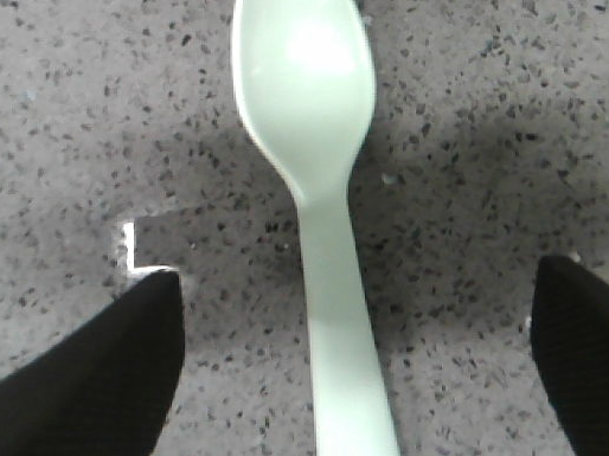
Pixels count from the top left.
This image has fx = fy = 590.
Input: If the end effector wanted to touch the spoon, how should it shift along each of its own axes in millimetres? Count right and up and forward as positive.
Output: (-12, 44, 33)
